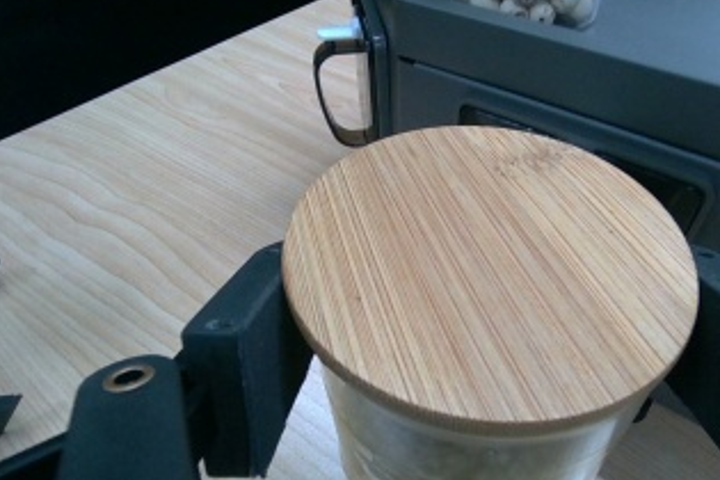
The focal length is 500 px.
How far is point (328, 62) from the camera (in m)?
0.444
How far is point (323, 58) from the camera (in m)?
0.236
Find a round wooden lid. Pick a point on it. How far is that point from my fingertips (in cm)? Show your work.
Where the fingertips would meet: pixel (474, 268), depth ≈ 11.2 cm
Round wooden lid: pixel (488, 268), depth ≈ 6.6 cm
Forward = object depth − fingertip depth = 6.6 − 11.2 = -4.6 cm
Right of the fingertips ≈ -0.2 cm
Down from the fingertips ≈ -0.3 cm
Total distance = √(forward² + right² + down²) = √((-4.6)² + (-0.2)² + (-0.3)²) = 4.6 cm
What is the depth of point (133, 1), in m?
1.011
